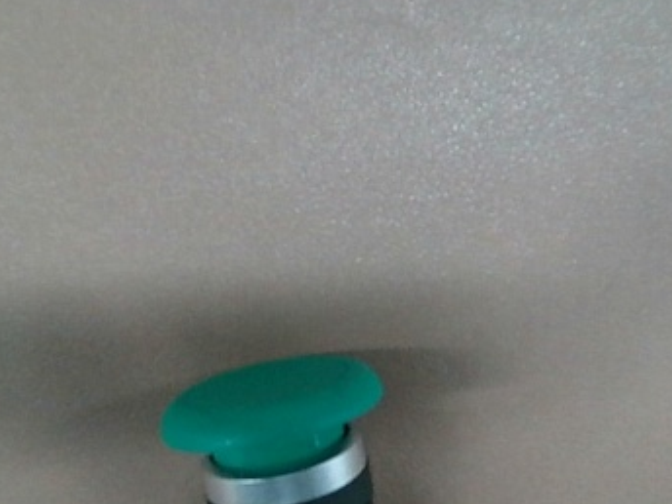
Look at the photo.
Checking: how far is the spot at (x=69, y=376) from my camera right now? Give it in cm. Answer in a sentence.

The z-distance from the camera to the spot at (x=69, y=376) is 14.8 cm.

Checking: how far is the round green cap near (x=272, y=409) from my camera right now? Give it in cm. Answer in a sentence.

The z-distance from the camera to the round green cap near (x=272, y=409) is 12.8 cm.

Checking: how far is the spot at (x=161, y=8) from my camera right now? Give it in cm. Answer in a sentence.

The z-distance from the camera to the spot at (x=161, y=8) is 14.5 cm.

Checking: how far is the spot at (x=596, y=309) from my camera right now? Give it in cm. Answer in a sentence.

The z-distance from the camera to the spot at (x=596, y=309) is 14.7 cm.

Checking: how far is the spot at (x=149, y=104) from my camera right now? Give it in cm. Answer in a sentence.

The z-distance from the camera to the spot at (x=149, y=104) is 14.6 cm.

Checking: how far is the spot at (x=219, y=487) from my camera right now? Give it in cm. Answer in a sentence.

The z-distance from the camera to the spot at (x=219, y=487) is 12.6 cm.

